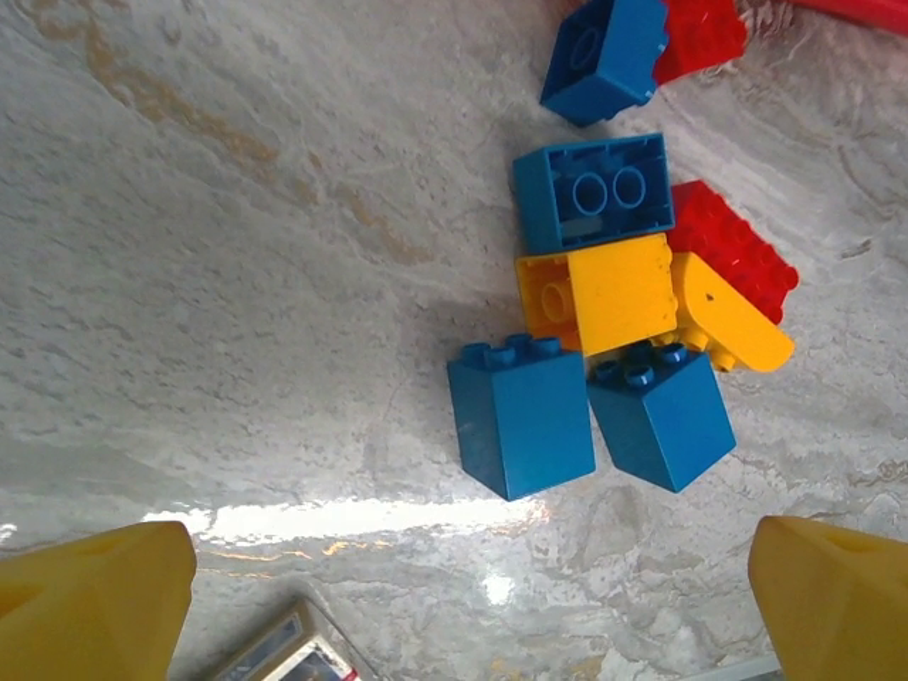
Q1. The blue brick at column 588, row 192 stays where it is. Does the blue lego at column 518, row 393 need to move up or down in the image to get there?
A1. up

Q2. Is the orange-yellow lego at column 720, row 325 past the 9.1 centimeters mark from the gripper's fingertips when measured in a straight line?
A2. yes

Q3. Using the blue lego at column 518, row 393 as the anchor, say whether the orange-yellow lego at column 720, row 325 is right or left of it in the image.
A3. right

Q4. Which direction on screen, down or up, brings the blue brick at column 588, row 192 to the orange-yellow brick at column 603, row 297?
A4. down

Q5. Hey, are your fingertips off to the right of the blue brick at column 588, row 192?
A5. no

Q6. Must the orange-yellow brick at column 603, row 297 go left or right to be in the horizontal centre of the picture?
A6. left

